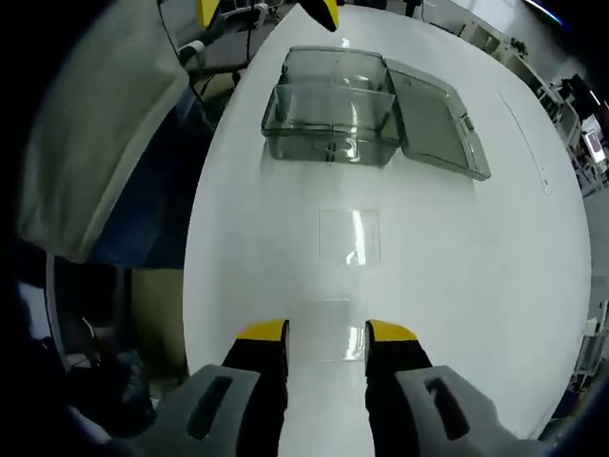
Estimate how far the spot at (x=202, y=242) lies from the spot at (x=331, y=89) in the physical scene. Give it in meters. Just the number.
0.184
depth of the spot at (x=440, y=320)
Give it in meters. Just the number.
0.154
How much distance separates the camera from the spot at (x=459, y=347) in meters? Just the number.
0.146
